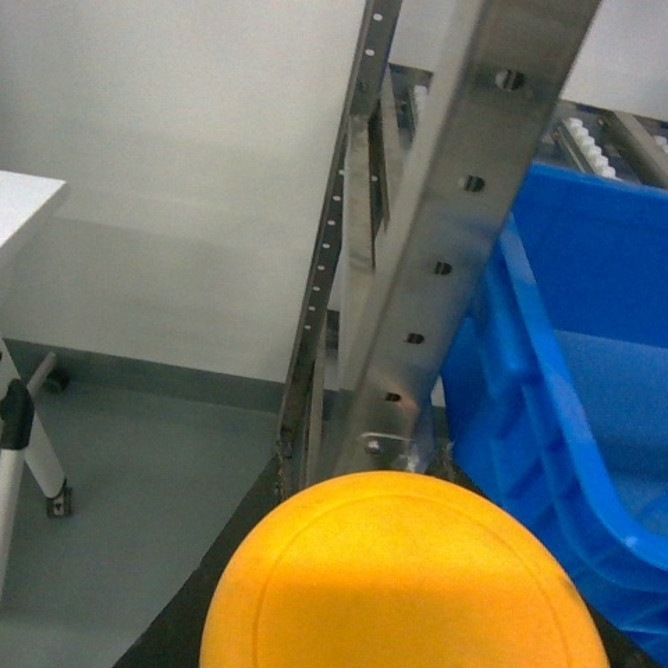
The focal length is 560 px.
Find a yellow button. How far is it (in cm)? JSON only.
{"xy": [402, 578], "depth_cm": 6.9}
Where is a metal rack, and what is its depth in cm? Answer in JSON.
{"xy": [436, 235], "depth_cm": 29.7}
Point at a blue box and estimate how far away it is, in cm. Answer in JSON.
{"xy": [611, 376], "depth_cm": 51.3}
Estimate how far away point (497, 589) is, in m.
0.07
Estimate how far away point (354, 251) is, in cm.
62.9
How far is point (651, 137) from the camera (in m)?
1.01
